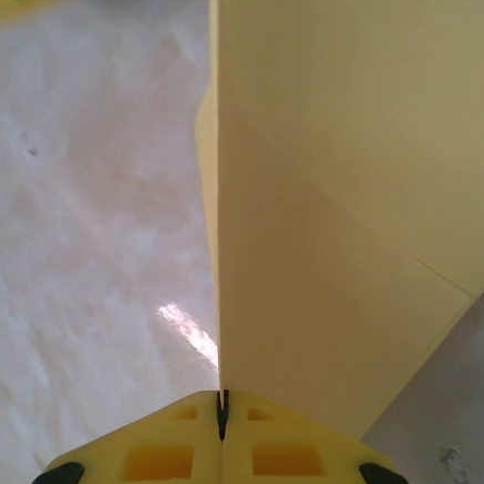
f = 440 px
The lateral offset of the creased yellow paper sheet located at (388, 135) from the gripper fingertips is four centimetres to the right.
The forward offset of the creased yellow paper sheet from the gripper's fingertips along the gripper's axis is five centimetres.
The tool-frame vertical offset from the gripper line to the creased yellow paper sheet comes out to five centimetres up.
